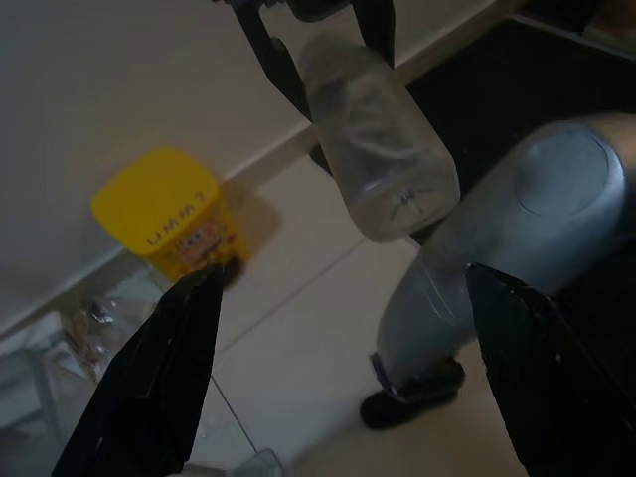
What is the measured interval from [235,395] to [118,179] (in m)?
0.523

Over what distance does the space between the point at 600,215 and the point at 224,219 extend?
0.735 m

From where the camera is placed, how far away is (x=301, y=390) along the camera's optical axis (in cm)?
83.0

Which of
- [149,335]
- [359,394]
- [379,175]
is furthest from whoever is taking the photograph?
[359,394]

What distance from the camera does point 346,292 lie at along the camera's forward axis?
0.920m

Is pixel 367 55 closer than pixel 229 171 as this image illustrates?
Yes

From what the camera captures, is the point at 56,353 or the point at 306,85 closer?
the point at 306,85

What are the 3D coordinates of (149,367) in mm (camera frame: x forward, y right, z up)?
(69, -30, -22)

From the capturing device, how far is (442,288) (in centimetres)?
32.0

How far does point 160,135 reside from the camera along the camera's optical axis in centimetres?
86.6

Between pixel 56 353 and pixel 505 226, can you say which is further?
pixel 56 353

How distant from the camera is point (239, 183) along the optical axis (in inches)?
41.76

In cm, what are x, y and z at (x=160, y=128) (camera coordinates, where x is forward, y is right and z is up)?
(85.5, -34.5, 24.0)

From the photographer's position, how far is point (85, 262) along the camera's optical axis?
938mm

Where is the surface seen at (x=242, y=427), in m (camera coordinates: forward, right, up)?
(0.809, -0.157, -0.386)

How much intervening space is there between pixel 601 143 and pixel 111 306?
0.962 meters

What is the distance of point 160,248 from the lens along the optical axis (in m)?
0.773

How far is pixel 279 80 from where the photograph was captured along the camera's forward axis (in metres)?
0.192

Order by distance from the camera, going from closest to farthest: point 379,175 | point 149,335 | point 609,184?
point 149,335 < point 379,175 < point 609,184

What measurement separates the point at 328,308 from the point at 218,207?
33.2cm

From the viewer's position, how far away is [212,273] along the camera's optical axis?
100 mm

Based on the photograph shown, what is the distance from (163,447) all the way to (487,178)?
271mm

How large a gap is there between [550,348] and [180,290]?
0.075 m
